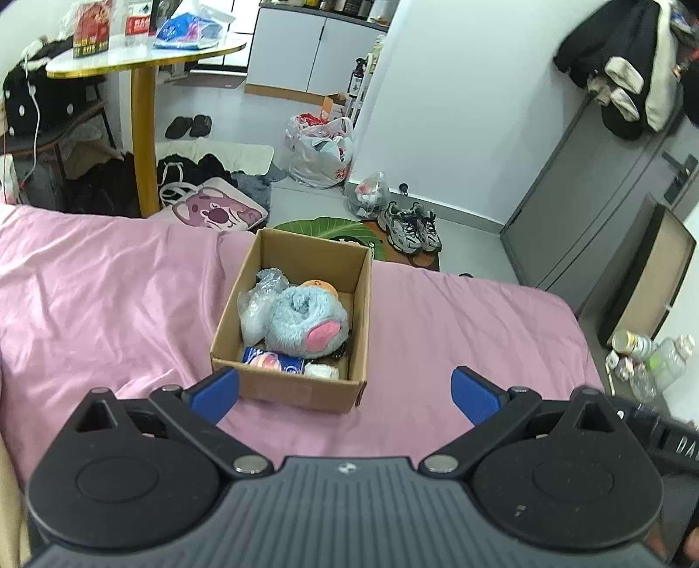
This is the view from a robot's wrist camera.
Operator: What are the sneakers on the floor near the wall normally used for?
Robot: They are worn on the feet for walking or exercise.
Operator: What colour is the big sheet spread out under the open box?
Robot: Pink.
Operator: From where the camera stands, is point x=484, y=249 or the cardboard box at x=288, y=385 closer?
Robot: The cardboard box at x=288, y=385.
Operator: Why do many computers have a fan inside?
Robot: The fan moves air over the hot parts to keep them from overheating.
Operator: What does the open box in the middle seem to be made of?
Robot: It seems to be made of brown cardboard.
Operator: How far away from the viewer does point x=316, y=25 sit?
Robot: 1689 millimeters or so.
Operator: Need depth of the blue plush at x=306, y=321 from the camera.
Robot: Depth: 344 millimeters.
